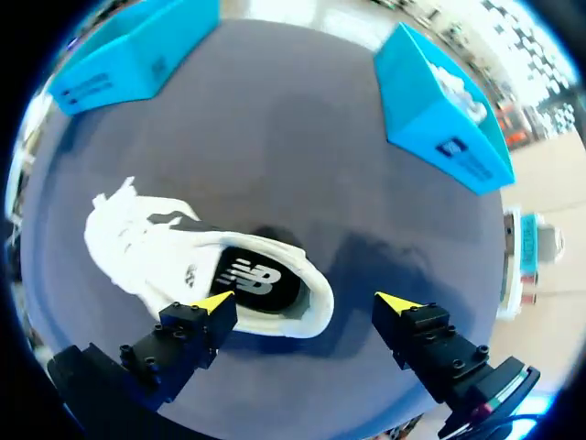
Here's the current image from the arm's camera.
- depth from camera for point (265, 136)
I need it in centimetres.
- 23.5 centimeters
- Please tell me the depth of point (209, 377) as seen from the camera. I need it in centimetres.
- 17.8 centimeters
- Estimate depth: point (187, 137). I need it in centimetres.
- 20.6 centimeters
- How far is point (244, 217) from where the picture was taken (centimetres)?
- 21.9 centimeters
